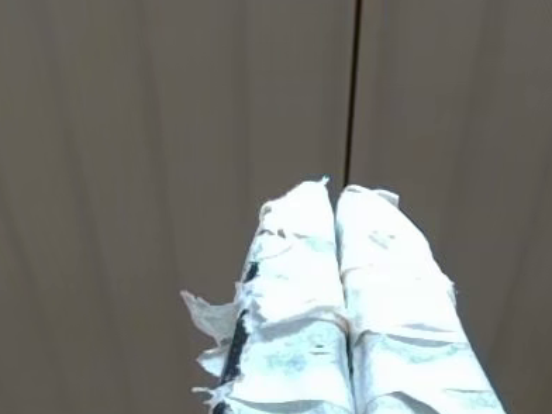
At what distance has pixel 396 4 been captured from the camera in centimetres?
43.3

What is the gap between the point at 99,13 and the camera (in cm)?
44.1

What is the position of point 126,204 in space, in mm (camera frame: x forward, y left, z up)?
(532, 87, 1)

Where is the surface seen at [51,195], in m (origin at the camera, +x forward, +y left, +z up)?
(0.529, 0.129, 0.006)

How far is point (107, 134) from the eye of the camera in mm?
494

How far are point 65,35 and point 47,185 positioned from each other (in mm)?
105

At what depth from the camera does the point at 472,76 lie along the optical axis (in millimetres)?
461

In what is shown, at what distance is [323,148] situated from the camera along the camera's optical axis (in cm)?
49.6

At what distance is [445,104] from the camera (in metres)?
0.47

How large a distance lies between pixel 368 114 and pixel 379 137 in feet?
0.05

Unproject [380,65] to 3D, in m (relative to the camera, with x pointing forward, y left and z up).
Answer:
(0.458, -0.051, 0.068)

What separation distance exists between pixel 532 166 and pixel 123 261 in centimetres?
24.7

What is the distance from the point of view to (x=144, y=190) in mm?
523

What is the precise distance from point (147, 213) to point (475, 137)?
0.19 meters

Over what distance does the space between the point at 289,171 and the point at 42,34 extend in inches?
5.83

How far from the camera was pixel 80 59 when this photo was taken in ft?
1.51

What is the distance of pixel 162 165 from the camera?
51.0 cm
